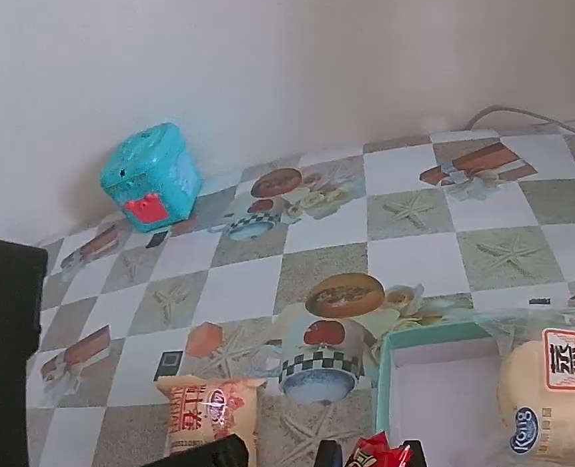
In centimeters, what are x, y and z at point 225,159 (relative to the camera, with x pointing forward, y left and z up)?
(45.2, 7.0, 8.4)

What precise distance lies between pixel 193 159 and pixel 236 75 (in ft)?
0.357

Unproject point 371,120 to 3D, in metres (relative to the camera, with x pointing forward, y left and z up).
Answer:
(0.408, -0.080, 0.119)

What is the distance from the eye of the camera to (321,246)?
31.5 cm

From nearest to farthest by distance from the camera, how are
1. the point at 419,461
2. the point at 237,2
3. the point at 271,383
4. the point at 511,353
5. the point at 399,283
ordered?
the point at 419,461 < the point at 511,353 < the point at 271,383 < the point at 399,283 < the point at 237,2

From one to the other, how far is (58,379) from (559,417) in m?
0.369

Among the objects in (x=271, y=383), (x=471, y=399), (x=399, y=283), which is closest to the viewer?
(x=471, y=399)

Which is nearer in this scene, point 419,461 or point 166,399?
point 419,461

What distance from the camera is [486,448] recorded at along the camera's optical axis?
6.29 inches

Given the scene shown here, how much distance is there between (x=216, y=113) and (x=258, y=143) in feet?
0.187

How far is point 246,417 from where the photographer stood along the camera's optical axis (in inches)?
7.82

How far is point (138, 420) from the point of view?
9.71 inches

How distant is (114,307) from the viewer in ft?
1.152

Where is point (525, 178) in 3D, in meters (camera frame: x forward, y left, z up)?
(0.311, -0.199, 0.058)

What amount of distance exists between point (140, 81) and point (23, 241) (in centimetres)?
33.2

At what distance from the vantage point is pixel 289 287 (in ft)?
0.958

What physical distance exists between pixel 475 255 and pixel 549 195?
10.0cm

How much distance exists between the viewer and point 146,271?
0.375m

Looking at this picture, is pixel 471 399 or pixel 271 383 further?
pixel 271 383

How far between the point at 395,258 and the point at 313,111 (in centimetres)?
19.9

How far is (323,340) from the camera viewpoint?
24.7 centimetres

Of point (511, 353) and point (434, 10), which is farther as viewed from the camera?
point (434, 10)

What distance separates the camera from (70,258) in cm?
46.5
